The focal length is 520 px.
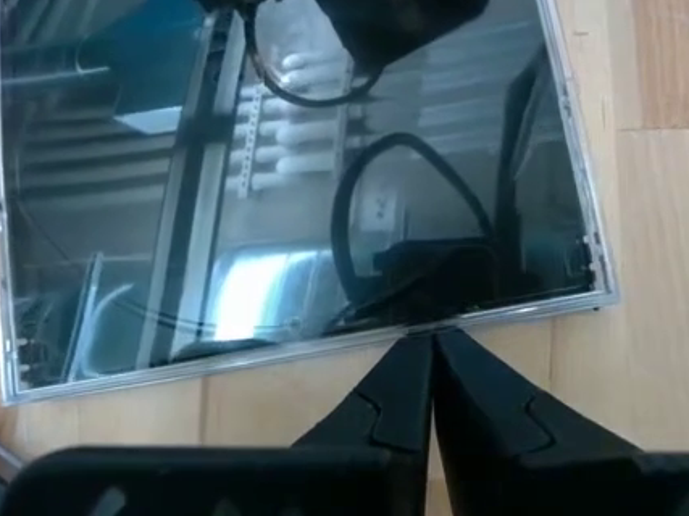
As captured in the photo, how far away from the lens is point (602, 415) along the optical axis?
9.4 centimetres

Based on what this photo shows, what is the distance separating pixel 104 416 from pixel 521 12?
4.81 inches

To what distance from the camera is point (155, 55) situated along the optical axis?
123 millimetres

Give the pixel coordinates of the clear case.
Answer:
(407,323)

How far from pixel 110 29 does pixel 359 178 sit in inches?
2.79

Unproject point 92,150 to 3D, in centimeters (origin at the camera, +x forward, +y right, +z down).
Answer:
(12.3, -5.7, -2.4)

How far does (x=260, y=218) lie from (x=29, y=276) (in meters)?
0.054

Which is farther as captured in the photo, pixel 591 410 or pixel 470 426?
pixel 591 410

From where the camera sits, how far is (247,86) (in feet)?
0.381

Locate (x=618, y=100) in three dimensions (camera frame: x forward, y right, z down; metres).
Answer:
(0.100, 0.055, -0.032)

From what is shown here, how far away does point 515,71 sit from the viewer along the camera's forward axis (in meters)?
0.105

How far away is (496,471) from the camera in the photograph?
0.062 metres

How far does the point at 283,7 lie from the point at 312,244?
0.054 metres

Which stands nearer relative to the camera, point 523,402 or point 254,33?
point 523,402

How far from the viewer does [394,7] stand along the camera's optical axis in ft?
0.364

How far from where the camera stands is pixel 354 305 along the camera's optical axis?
0.349ft

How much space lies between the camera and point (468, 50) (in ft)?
0.350

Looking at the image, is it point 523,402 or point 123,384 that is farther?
point 123,384
